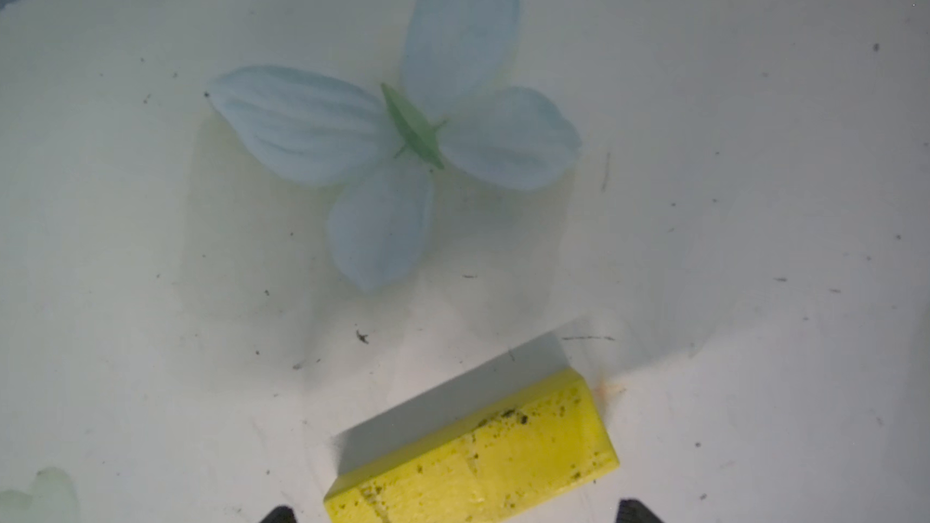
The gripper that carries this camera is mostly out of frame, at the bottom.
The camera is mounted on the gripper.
What is the lateral distance, with direction, from the gripper tips to the loose yellow block near x=472, y=477 (cm)? Best guess: 0.7 cm to the right.
How far ahead of the fingertips is the loose yellow block near x=472, y=477, measured along the gripper's pointing direction (cm)? About 2.0 cm.
